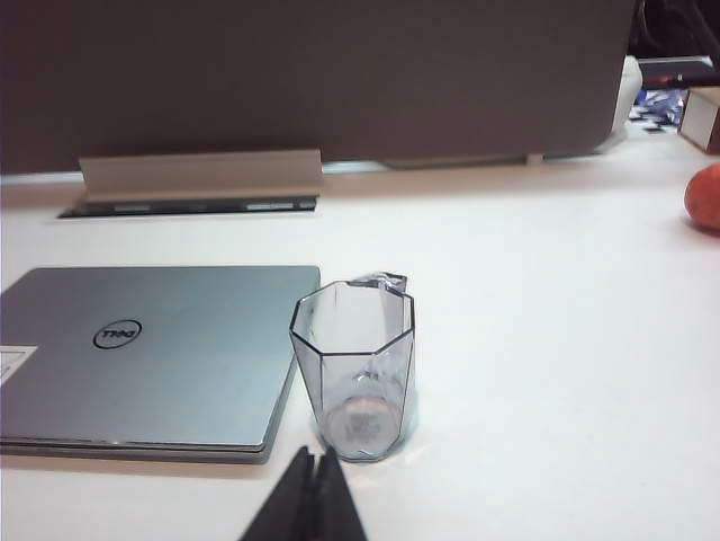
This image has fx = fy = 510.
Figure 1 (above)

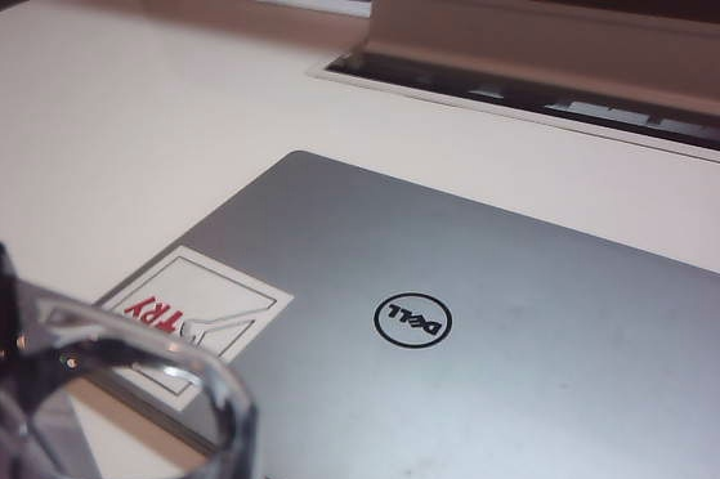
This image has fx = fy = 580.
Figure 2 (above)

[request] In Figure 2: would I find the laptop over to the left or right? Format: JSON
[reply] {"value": "right"}
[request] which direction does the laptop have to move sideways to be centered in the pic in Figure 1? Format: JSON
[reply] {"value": "right"}
